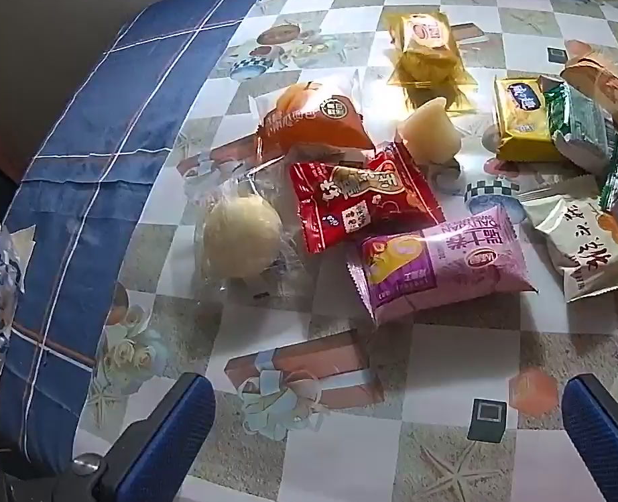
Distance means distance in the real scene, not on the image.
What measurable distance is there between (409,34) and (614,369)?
308 millimetres

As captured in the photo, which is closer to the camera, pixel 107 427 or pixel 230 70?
pixel 107 427

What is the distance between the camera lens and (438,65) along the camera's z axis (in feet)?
1.013

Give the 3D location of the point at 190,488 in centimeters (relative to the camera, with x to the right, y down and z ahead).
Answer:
(-8.5, 15.3, 23.1)

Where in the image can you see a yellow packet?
(427, 42)

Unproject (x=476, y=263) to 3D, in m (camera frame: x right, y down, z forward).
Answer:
(0.092, 0.007, 0.214)

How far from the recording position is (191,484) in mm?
233

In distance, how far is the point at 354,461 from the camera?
0.214 m

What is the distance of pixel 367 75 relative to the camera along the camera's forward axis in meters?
0.364

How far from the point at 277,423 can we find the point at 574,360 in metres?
0.187

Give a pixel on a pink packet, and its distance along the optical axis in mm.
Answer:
(442,267), 219 mm

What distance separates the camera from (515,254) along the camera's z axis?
0.217m

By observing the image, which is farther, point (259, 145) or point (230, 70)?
point (230, 70)

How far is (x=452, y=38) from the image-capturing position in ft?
1.027

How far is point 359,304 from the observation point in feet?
0.861

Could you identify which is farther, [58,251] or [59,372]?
[58,251]

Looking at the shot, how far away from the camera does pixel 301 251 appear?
0.293 meters

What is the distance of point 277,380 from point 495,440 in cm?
13.7

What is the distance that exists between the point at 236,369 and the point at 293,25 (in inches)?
15.44

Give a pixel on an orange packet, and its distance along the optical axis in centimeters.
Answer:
[314, 116], 29.0 centimeters
